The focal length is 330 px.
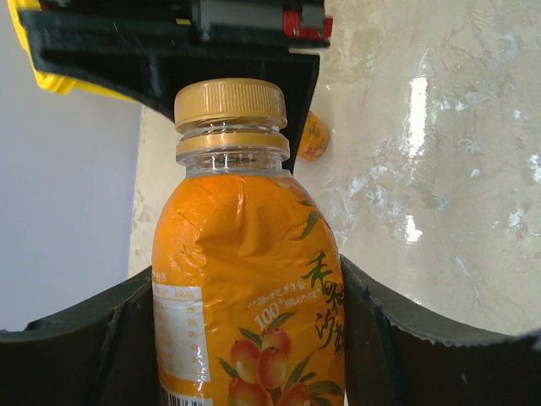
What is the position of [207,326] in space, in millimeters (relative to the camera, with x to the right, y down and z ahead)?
(-18, 32, 88)

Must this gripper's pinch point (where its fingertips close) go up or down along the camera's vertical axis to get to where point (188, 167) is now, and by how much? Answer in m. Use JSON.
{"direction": "up", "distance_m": 0.037}

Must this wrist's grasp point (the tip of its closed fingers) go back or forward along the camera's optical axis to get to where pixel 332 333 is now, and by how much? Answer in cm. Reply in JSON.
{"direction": "back", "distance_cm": 4.6}

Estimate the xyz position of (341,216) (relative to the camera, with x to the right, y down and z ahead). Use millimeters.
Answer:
(85, 14, 429)

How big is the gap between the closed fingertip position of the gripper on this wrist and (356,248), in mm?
290

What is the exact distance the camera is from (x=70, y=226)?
1.886 ft

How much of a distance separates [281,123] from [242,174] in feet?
0.081

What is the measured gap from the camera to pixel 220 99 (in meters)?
0.098

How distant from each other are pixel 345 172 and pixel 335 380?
1.151 ft

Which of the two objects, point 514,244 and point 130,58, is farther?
point 514,244

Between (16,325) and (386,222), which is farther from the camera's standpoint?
(16,325)

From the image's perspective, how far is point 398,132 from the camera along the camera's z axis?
400 mm

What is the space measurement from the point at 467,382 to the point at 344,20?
493 mm

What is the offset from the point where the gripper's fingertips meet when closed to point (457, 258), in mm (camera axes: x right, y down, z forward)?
(206, 33, 207)

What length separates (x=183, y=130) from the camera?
0.106 m

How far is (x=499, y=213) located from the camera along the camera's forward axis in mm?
338

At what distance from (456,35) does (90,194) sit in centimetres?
61.9

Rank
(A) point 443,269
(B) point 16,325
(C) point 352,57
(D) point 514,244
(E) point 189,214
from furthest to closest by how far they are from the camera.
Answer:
(B) point 16,325, (C) point 352,57, (A) point 443,269, (D) point 514,244, (E) point 189,214

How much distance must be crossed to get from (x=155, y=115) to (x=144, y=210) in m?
0.188

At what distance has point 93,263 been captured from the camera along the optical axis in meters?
0.608

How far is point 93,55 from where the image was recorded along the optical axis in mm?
106

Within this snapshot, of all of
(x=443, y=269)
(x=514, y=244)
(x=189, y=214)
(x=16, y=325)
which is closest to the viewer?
(x=189, y=214)

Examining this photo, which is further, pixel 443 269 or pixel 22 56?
pixel 22 56

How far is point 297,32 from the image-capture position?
0.117 meters

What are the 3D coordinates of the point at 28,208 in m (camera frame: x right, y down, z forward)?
(-0.398, 0.005, 0.524)

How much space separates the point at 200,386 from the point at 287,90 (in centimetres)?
11.6

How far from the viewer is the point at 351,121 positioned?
433 mm
